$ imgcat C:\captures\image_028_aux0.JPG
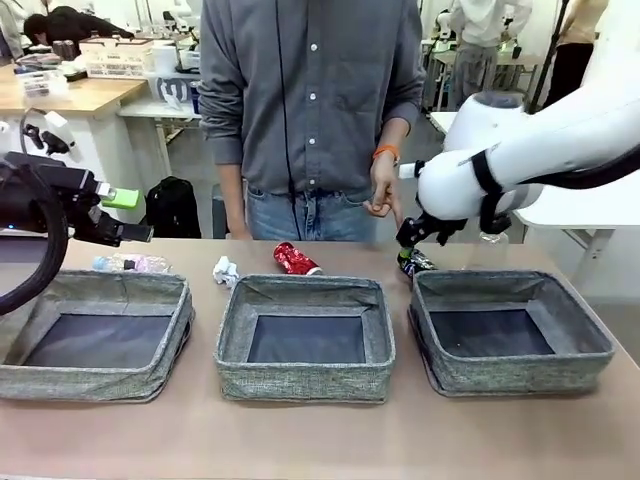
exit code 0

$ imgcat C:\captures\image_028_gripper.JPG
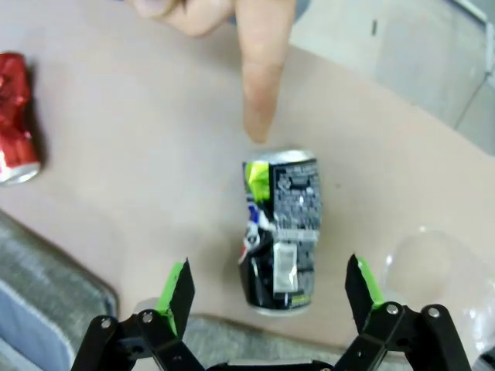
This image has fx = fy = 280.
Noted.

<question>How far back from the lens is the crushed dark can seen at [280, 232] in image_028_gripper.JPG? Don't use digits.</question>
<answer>eighteen centimetres</answer>
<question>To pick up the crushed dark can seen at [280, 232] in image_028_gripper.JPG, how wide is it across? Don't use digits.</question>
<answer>five centimetres</answer>
